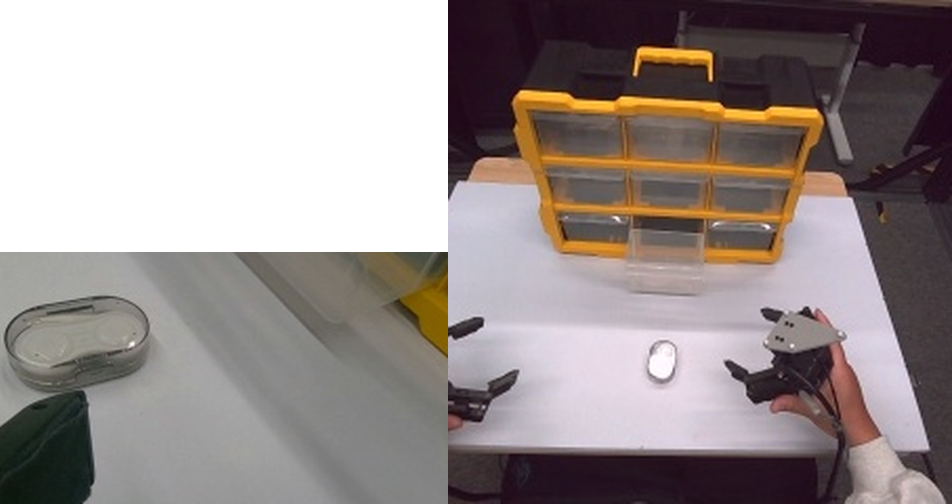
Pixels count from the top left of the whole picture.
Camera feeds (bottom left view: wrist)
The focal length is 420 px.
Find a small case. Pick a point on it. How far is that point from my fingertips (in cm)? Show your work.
Where the fingertips would meet: pixel (274, 404), depth ≈ 11.2 cm
Small case: pixel (77, 339), depth ≈ 19.8 cm
Ahead = object depth − fingertip depth = 19.8 − 11.2 = 8.6 cm
Right of the fingertips ≈ -8.7 cm
Down from the fingertips ≈ -2.6 cm
Total distance = √(ahead² + right² + down²) = √(8.6² + (-8.7)² + (-2.6)²) = 12.5 cm
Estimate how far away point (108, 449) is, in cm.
17.8
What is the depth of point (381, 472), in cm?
19.8
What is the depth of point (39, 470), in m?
0.07
